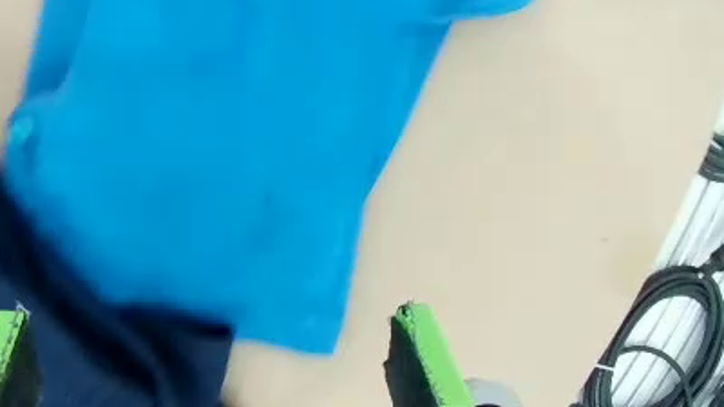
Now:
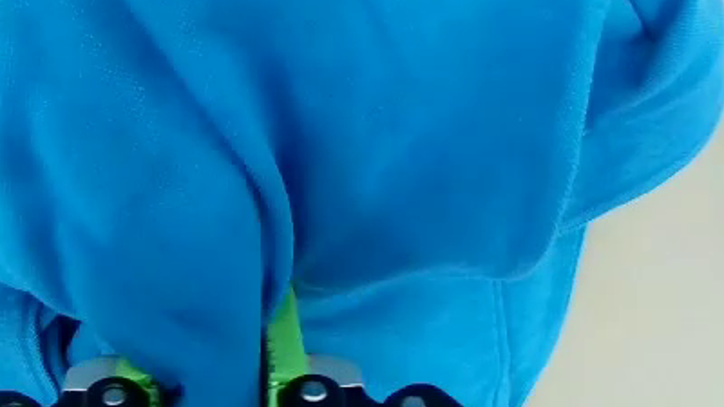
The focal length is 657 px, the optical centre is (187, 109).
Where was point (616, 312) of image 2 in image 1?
[457, 138]
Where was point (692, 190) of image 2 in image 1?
[522, 77]
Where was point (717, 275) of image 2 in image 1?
[540, 156]
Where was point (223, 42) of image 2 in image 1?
out of view
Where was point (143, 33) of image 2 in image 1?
out of view
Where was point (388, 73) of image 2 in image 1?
out of view
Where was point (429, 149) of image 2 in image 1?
out of view
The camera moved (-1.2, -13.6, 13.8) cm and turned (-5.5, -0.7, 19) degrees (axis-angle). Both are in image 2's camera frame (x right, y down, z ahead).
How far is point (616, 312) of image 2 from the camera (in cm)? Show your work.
Same point in image 1: (457, 138)
Lens distortion: too large to triangulate
Depth by eye ≈ 19.1 cm
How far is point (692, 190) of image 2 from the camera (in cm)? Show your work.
Same point in image 1: (522, 77)
Lens distortion: too large to triangulate
Depth by eye ≈ 18.2 cm
